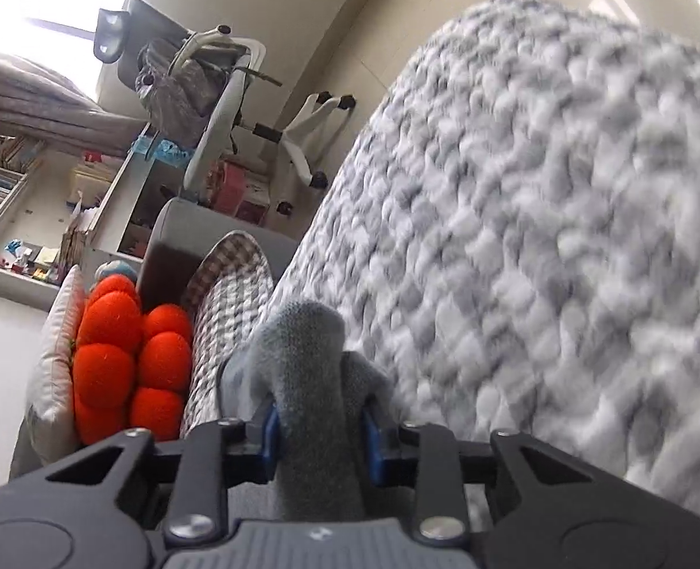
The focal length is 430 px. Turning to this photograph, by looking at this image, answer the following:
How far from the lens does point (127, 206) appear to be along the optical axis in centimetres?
146.3

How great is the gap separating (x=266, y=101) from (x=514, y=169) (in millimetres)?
2133

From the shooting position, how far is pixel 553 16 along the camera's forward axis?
0.205 meters

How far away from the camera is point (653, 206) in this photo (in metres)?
0.124

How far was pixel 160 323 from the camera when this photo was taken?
0.774 meters

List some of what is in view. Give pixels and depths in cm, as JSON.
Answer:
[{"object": "checked pillow", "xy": [229, 316], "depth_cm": 73.4}, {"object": "orange bobbled plush cushion", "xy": [126, 362], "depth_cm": 69.0}, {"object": "white-framed office chair", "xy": [223, 109], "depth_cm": 128.7}]

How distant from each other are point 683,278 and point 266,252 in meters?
0.870

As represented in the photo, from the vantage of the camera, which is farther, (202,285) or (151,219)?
(151,219)

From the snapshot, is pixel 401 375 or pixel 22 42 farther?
pixel 22 42

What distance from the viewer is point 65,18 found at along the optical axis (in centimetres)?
148.9

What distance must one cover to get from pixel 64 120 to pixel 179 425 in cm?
184.8

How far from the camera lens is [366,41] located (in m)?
1.597

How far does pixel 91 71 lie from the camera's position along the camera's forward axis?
171.9 centimetres

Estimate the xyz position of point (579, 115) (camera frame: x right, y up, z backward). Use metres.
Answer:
(0.105, 0.076, -0.162)

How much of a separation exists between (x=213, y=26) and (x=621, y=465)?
2207 mm

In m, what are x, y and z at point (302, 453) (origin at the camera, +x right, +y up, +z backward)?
(-0.012, -0.043, -0.102)

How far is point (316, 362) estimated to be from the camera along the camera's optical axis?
0.373ft

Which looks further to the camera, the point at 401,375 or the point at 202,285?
the point at 202,285
